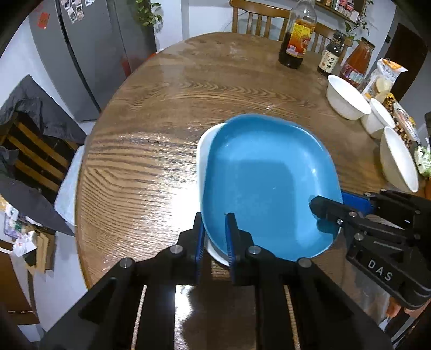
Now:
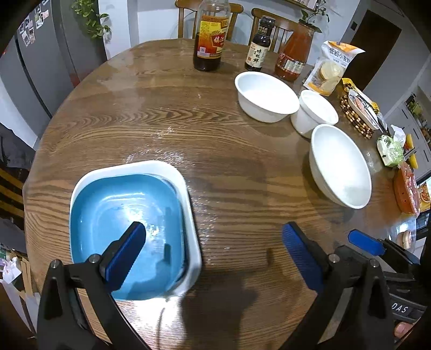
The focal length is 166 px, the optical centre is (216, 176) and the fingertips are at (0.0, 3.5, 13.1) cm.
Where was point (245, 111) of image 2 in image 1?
[331, 103]
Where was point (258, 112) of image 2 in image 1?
[345, 107]
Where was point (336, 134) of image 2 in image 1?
[395, 137]
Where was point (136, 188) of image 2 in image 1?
[287, 140]
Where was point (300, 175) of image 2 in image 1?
[372, 163]
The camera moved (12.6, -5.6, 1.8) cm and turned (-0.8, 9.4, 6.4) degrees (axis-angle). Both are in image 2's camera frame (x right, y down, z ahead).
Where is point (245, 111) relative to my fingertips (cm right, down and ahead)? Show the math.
Same point in image 1: (331, 103)
Lens distortion: too large to triangulate
Estimated depth ~ 25.7 cm
Right of the camera ~ 4.9 cm
Down from the camera ~ -10.8 cm
Offset = (right, down, depth) - fingertips = (4.9, -10.8, 25.7) - (0.0, 3.5, 13.1) = (4.9, -14.3, 12.6) cm
Between the fingers? no
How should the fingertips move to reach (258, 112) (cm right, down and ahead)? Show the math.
Same point in image 1: (345, 107)
Lens distortion: too large to triangulate
Estimated depth ~ 23.4 cm
Right of the camera ~ 6.5 cm
Down from the camera ~ -9.8 cm
Offset = (right, down, depth) - fingertips = (6.5, -9.8, 23.4) - (0.0, 3.5, 13.1) = (6.5, -13.3, 10.3) cm
Between the fingers? no
